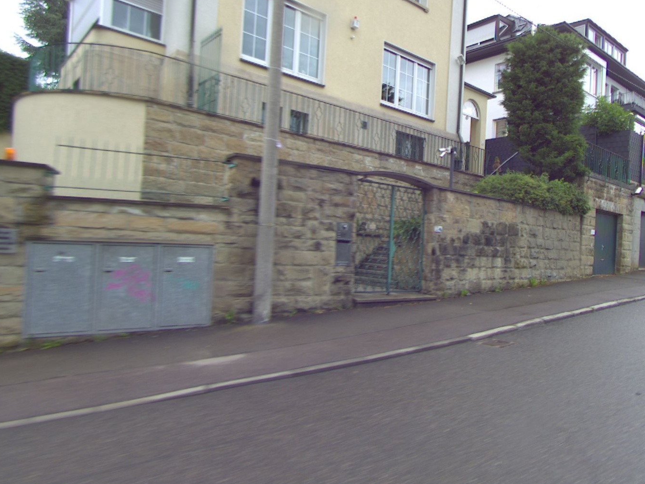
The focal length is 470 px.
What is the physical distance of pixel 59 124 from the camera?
9.43 meters

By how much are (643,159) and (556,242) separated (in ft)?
29.2

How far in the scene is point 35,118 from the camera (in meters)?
9.57

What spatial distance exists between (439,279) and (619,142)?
1244 cm

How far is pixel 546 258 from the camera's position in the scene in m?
13.4

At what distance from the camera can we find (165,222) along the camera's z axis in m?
7.19

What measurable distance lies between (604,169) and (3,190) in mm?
17172

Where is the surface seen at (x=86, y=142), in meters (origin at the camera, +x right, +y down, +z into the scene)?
(-4.57, -1.87, 9.39)

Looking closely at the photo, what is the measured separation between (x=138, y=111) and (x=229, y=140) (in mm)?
2001

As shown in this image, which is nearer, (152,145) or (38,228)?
(38,228)

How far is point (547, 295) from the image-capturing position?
10.5 m

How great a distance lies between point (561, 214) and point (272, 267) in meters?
10.2

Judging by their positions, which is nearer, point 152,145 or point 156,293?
point 156,293

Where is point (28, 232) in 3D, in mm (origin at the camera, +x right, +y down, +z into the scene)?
(-3843, -128, 6412)

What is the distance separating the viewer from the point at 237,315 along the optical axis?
25.6 feet

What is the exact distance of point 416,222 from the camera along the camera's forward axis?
1069 cm

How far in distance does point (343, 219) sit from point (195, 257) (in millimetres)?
2795

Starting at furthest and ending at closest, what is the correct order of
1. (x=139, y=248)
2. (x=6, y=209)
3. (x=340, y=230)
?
(x=340, y=230), (x=139, y=248), (x=6, y=209)

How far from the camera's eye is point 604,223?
641 inches

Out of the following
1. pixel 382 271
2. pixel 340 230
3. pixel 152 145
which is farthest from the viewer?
pixel 382 271

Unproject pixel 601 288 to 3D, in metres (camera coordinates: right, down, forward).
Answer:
(7.05, 1.14, 11.54)

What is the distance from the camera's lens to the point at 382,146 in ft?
51.5

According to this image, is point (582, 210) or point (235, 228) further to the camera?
point (582, 210)
